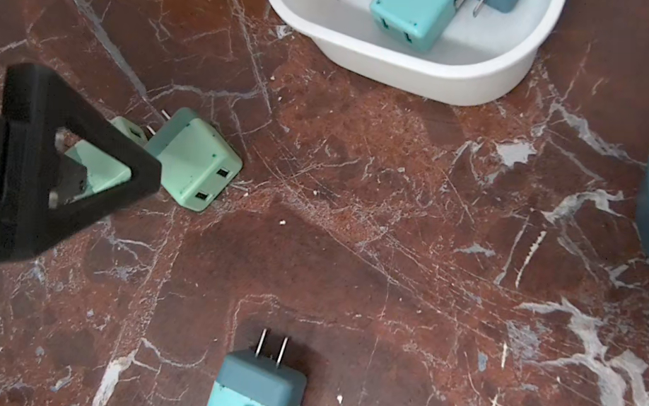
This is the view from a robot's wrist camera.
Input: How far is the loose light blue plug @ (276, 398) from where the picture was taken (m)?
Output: 0.248 metres
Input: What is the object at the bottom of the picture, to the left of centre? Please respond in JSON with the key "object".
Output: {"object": "plug adapter"}
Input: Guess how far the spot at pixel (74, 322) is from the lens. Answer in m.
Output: 0.328 metres
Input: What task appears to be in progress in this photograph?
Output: Plug adapters appear to be being gathered from the surface into a container.
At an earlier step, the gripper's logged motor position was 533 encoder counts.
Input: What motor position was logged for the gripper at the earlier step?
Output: 533 encoder counts
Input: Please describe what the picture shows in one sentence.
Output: A black gripper finger is seen above a reddish-brown marbled surface on which green and blue plug adapters lie, with a white tray holding further adapters at the top.
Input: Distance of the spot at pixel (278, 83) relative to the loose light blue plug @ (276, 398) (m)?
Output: 0.177 metres
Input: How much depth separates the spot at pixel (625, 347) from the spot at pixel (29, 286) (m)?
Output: 0.122 metres
